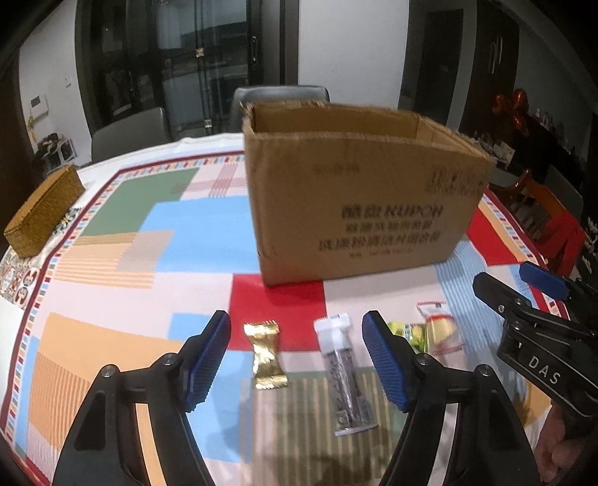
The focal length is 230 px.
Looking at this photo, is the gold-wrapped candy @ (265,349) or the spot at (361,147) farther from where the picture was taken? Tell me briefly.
The gold-wrapped candy @ (265,349).
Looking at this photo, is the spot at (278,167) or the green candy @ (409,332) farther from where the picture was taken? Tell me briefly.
The green candy @ (409,332).
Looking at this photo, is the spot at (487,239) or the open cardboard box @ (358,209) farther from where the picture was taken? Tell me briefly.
The spot at (487,239).
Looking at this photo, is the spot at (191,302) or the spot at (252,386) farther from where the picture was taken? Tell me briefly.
The spot at (191,302).
